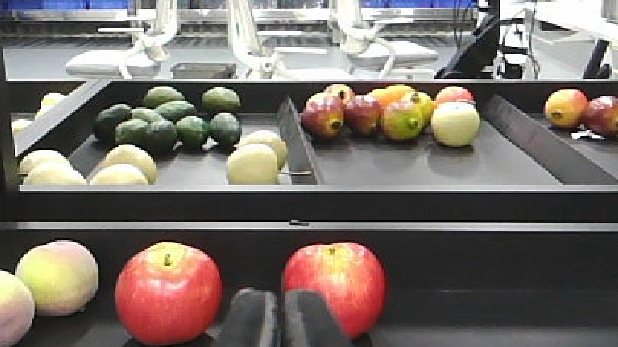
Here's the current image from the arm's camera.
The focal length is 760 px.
Is the breadth of the round dark-red apple near [167, 288] smaller than 20 cm? Answer: yes
